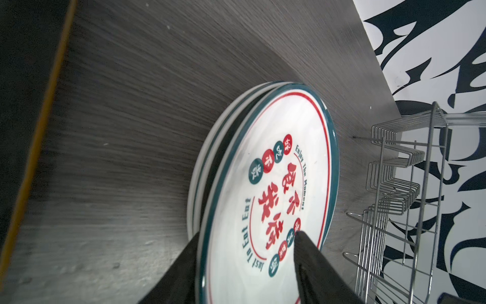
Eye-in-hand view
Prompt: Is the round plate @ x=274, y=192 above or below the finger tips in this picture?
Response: Above.

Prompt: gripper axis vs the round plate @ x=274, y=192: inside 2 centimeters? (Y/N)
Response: N.

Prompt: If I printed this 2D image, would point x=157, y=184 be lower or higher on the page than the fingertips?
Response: Higher.

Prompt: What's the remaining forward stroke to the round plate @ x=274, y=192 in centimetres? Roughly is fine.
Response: 6

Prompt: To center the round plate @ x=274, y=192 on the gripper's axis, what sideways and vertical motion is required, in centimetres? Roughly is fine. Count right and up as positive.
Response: 2, -2

